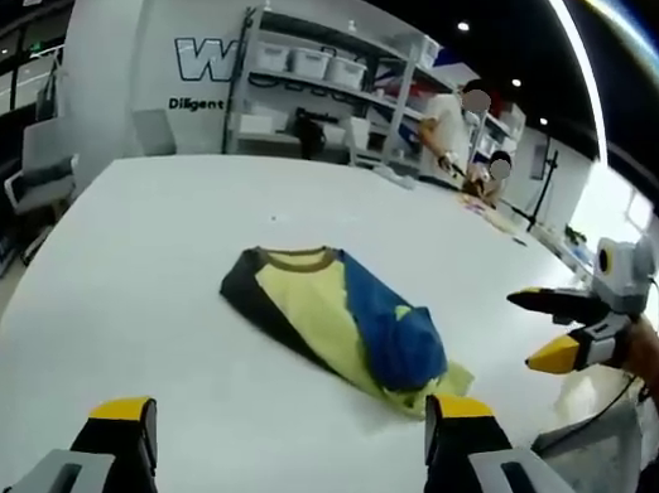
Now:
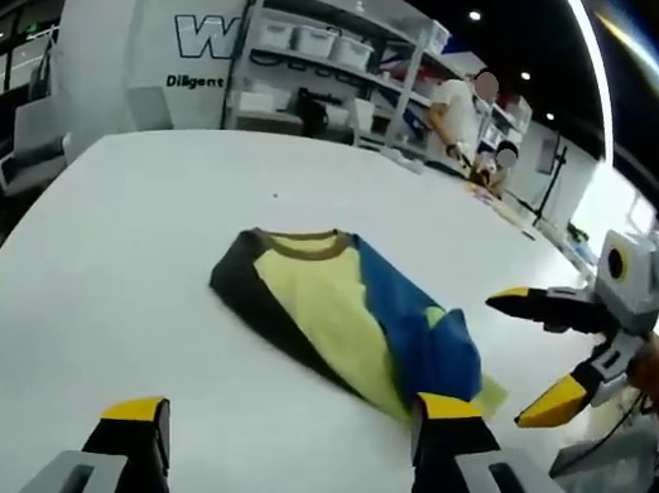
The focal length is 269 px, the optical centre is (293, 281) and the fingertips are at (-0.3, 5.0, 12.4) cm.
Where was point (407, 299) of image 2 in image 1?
[380, 300]
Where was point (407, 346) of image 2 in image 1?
[377, 337]
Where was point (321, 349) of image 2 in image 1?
[312, 345]
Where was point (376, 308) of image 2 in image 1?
[354, 308]
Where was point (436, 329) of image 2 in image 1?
[400, 322]
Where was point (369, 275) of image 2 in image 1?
[351, 283]
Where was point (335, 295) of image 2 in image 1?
[322, 300]
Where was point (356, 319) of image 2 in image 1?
[338, 318]
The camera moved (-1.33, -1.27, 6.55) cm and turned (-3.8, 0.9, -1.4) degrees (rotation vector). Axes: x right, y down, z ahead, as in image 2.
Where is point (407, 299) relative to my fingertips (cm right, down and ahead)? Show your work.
Same point in image 1: (380, 300)
Lens distortion: too large to triangulate
Estimated depth ≈ 28.7 cm
Right of the camera ≈ 13.0 cm
Down from the camera ≈ 2.1 cm
From the fingertips = (right, down, depth) - fingertips = (13.0, 2.1, 28.7) - (-0.3, 5.0, 12.4) = (13.3, -2.9, 16.3) cm
Is that point where the fingertips would close? no
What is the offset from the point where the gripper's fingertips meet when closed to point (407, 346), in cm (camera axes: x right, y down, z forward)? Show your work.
Same point in image 1: (377, 337)
Lens distortion: too large to triangulate
Estimated depth ≈ 20.8 cm
Right of the camera ≈ 9.6 cm
Down from the camera ≈ 5.5 cm
From the fingertips = (right, down, depth) - fingertips = (9.6, 5.5, 20.8) - (-0.3, 5.0, 12.4) = (9.9, 0.5, 8.4) cm
Is that point where the fingertips would close? no
